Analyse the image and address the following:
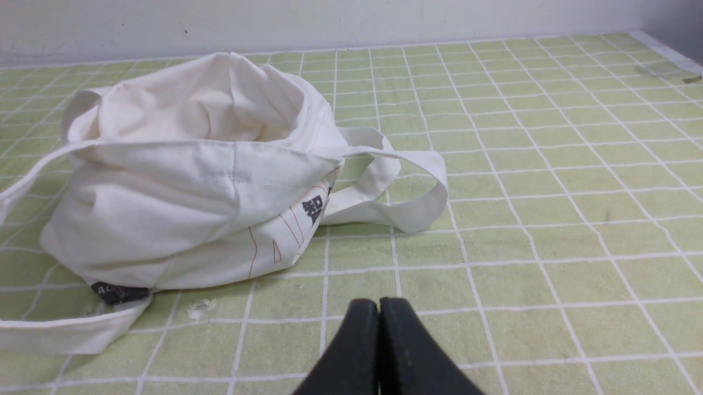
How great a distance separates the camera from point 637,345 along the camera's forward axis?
0.301m

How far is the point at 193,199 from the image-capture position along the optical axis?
0.962 ft

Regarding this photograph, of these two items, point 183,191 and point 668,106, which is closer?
point 183,191

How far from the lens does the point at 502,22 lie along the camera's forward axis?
735 millimetres

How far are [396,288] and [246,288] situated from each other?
4.07 inches

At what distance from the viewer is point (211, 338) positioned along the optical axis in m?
0.312

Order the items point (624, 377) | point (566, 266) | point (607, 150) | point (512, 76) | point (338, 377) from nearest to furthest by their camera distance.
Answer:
point (338, 377) → point (624, 377) → point (566, 266) → point (607, 150) → point (512, 76)

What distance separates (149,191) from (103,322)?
0.080 m

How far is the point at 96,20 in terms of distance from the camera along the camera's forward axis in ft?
2.350

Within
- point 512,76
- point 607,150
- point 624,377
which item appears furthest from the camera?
point 512,76

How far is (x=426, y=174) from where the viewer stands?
0.455m

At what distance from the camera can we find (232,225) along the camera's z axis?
0.299 metres

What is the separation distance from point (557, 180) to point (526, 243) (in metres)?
0.099

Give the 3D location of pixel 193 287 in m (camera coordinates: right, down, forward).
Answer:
(-0.104, 0.056, 0.328)

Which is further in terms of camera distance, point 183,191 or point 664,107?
point 664,107

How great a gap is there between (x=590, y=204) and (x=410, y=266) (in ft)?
0.568

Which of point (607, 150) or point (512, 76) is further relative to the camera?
point (512, 76)

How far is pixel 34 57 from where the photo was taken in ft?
2.451

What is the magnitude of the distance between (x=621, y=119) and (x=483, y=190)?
0.701 ft

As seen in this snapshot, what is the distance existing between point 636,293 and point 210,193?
0.285m

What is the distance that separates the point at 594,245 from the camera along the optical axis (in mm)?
375

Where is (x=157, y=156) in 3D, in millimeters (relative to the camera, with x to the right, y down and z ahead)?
(-110, -26, 283)

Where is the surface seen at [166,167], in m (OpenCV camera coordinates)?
(-0.106, -0.020, 0.284)
